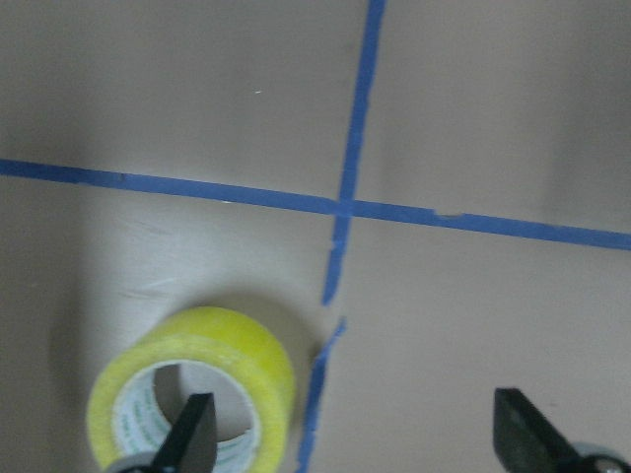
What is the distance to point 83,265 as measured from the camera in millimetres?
291

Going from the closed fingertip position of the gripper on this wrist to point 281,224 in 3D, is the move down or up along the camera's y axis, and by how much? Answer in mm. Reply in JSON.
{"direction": "up", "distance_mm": 66}

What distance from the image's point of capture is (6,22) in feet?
0.88

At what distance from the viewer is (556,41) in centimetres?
25.5

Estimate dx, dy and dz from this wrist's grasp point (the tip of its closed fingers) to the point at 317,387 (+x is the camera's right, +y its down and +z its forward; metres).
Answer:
(-0.011, 0.039, 0.136)

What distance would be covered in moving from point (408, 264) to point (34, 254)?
0.24 m

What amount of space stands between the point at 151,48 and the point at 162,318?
0.542 feet

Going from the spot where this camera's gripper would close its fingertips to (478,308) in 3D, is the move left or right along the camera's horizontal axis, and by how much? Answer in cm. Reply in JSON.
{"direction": "right", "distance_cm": 8.8}

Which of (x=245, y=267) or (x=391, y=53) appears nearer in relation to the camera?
(x=391, y=53)

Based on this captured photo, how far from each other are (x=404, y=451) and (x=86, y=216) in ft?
0.83

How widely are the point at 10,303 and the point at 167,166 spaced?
14.1 cm

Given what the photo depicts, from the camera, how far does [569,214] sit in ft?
0.89

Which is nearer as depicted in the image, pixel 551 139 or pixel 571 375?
pixel 551 139

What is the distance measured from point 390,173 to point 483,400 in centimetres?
15.6

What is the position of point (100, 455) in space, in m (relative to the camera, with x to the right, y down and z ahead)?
(-0.122, 0.123, 0.257)

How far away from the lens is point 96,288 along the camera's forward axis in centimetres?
29.3

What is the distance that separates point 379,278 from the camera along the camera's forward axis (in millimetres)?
282

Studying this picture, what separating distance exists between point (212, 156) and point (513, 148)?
177 mm

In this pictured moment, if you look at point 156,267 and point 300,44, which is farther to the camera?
point 156,267

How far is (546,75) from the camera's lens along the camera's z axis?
0.846 feet

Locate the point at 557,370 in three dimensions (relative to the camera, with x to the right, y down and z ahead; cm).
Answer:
(15.1, 8.3, 28.6)

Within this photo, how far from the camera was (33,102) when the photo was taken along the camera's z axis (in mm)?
275

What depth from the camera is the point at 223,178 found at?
277 mm

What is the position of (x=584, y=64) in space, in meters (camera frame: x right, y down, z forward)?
(0.150, -0.097, 0.256)

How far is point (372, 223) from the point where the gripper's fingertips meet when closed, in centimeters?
13.6
